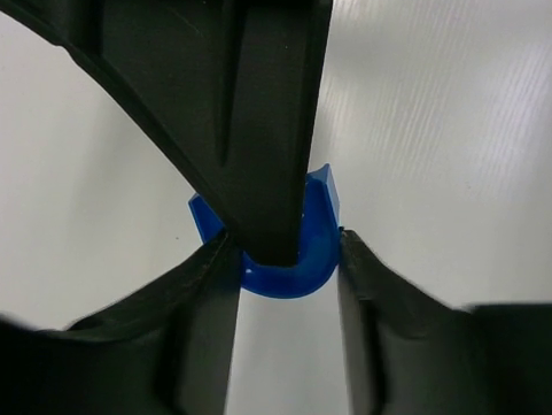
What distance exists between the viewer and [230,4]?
0.343ft

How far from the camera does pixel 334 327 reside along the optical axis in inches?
13.95

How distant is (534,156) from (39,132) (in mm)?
384

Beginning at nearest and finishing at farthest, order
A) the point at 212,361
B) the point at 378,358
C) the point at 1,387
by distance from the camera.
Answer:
1. the point at 1,387
2. the point at 378,358
3. the point at 212,361

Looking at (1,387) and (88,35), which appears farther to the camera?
(88,35)

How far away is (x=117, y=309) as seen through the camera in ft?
0.284

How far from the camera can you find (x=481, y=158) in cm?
33.1

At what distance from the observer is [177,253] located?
0.360 m

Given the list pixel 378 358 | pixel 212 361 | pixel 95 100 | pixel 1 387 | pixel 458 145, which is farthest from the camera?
pixel 95 100

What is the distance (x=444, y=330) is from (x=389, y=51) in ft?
1.065

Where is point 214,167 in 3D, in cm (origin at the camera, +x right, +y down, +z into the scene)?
(-1.6, -1.1, 12.1)

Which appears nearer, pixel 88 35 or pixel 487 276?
pixel 88 35

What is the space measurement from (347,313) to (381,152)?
24.4 cm

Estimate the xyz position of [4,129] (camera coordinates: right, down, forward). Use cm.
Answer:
(-21.2, -6.2, 36.3)

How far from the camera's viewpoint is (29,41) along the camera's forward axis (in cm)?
35.4

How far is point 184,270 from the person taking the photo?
0.108 metres

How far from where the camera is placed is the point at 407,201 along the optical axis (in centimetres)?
34.0

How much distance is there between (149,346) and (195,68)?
0.073 m

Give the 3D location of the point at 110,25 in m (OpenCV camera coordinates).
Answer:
(-0.040, -0.044, 0.109)

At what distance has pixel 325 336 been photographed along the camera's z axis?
0.356 m

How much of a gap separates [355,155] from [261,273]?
0.208 metres

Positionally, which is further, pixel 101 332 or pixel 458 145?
pixel 458 145

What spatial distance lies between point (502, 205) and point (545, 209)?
0.112 ft
